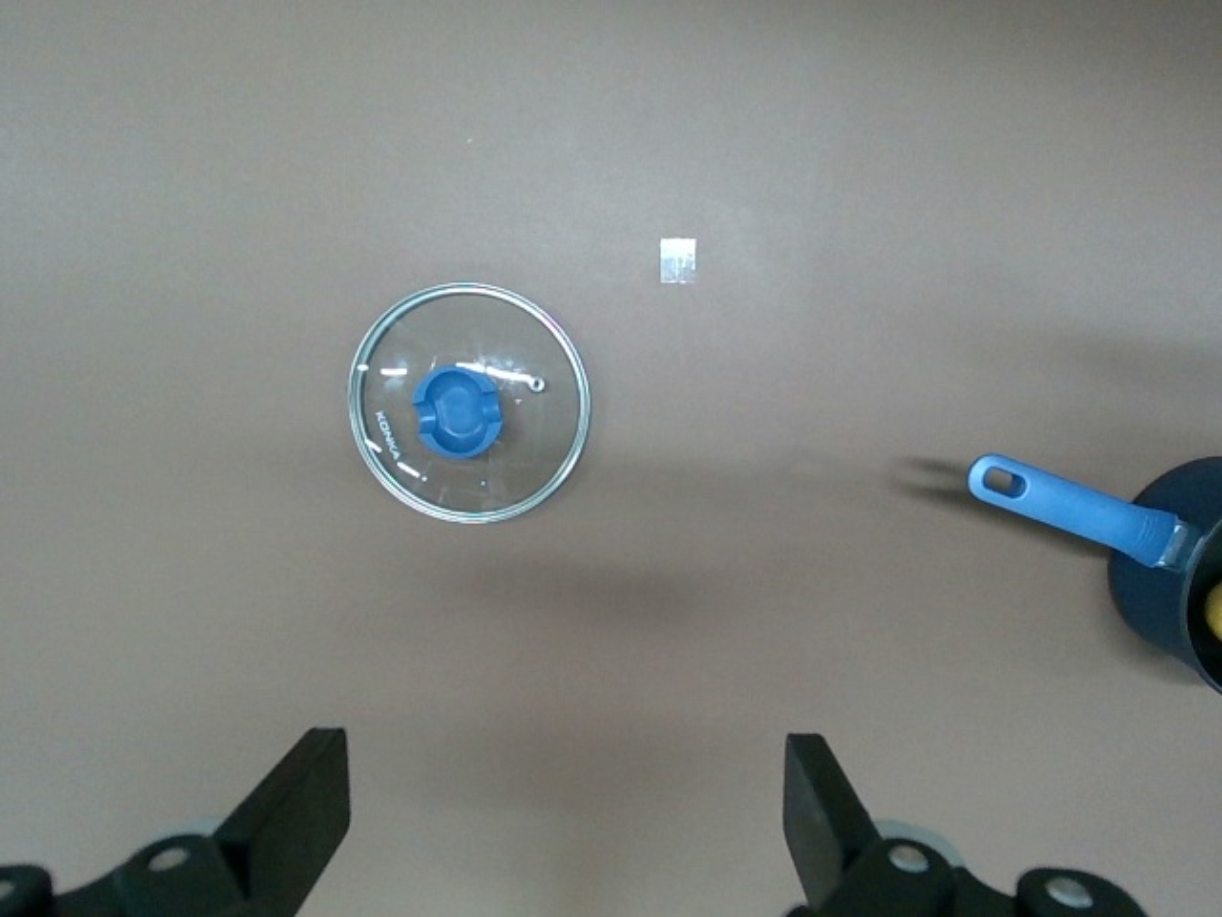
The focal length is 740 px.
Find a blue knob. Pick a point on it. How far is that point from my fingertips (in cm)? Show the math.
Where the fingertips would meet: pixel (570, 746), depth ≈ 16.4 cm
Blue knob: pixel (455, 402), depth ≈ 47.6 cm
Forward = object depth - fingertip depth = 47.6 - 16.4 = 31.2 cm
Right of the fingertips ≈ -9.3 cm
Down from the fingertips ≈ -10.4 cm
Straight-line distance = √(forward² + right² + down²) = √(31.2² + (-9.3)² + (-10.4)²) = 34.2 cm
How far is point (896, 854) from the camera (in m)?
0.10
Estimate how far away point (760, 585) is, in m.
0.56
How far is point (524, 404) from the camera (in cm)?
52.7
